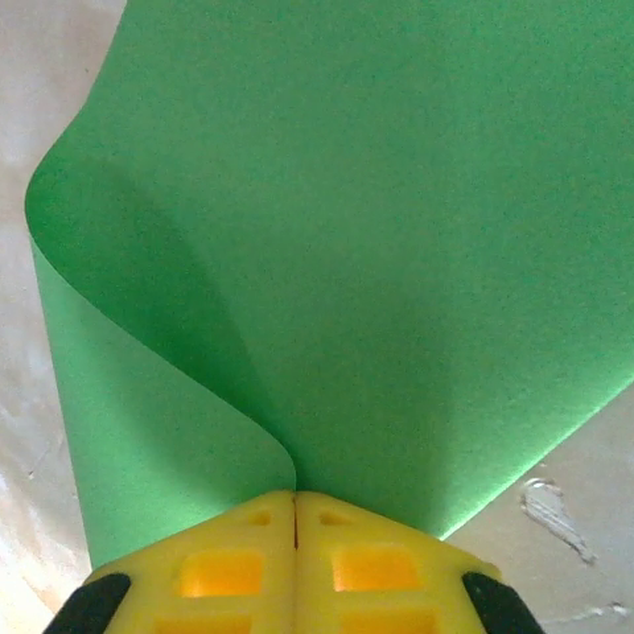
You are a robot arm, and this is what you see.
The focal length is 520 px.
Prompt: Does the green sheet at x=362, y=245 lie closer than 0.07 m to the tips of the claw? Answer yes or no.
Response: Yes.

